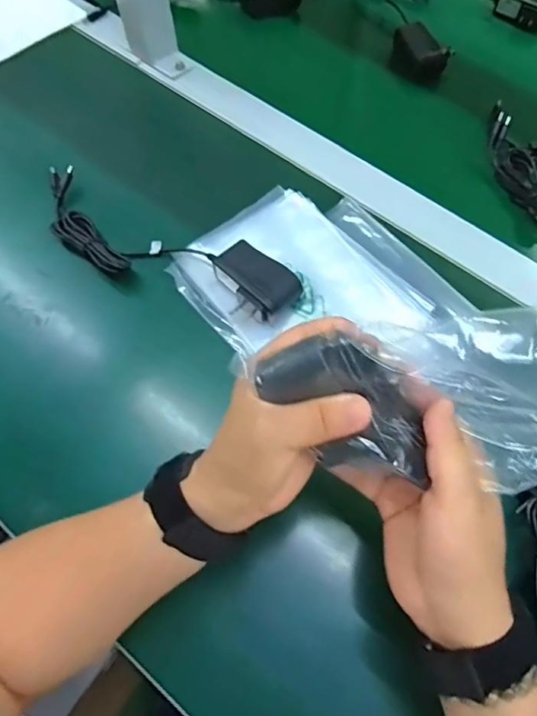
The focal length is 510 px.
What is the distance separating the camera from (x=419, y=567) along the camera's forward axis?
0.823 ft

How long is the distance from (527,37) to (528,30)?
1.4 centimetres

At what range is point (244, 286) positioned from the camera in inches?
16.57

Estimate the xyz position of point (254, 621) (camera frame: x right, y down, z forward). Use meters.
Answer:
(-0.008, 0.190, 0.381)

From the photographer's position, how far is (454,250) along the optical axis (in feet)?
1.859

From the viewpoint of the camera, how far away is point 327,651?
14.60 inches

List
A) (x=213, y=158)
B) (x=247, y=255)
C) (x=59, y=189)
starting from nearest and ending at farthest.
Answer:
(x=247, y=255) < (x=59, y=189) < (x=213, y=158)

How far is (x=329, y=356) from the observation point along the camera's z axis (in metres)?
0.247

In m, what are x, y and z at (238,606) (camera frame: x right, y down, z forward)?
(-0.020, 0.181, 0.384)

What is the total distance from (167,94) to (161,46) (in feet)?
0.219

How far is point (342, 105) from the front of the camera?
0.762m

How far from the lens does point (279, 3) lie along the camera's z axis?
25.23 inches

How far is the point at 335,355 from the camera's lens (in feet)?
0.811

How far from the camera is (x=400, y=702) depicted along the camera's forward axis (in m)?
0.342

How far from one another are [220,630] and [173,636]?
0.033m

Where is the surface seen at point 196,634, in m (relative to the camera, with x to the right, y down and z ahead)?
(-0.047, 0.191, 0.368)

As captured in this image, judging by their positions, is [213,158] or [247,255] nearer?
[247,255]

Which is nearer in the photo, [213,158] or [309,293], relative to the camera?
[309,293]

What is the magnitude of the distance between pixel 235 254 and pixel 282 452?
233 mm

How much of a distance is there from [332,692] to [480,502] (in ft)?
0.673

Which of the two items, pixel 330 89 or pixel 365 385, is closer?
pixel 365 385

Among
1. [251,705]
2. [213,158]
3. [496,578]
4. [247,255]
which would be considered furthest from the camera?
[213,158]

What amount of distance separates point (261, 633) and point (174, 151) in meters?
0.569
